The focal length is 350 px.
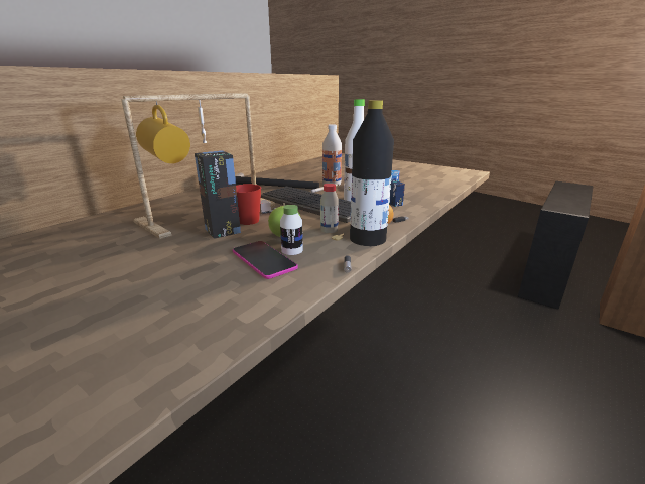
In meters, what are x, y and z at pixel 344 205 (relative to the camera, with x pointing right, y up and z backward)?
(0.064, 0.108, -1.038)

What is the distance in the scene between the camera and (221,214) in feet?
2.77

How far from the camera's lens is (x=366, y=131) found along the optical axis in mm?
729

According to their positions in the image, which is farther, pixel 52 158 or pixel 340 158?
pixel 340 158

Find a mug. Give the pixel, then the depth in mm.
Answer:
(162, 138), 820 mm

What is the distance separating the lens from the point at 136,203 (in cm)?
110.6

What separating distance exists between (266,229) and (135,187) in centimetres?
48.8

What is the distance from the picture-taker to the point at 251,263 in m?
0.72

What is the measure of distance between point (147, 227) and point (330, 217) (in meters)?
0.46

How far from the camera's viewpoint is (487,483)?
1062mm

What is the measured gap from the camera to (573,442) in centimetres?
118.4

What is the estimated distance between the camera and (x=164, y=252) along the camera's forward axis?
0.79 metres

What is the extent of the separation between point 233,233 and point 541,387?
1.34 m

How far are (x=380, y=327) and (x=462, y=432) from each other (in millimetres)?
606

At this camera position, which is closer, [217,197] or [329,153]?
[217,197]

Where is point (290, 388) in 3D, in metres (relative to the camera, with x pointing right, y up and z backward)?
(-0.125, -0.577, -1.391)

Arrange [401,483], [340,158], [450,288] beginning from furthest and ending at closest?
1. [450,288]
2. [340,158]
3. [401,483]

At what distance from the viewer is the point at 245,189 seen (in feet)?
3.17

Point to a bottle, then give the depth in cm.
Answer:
(332, 157), 125.6 cm
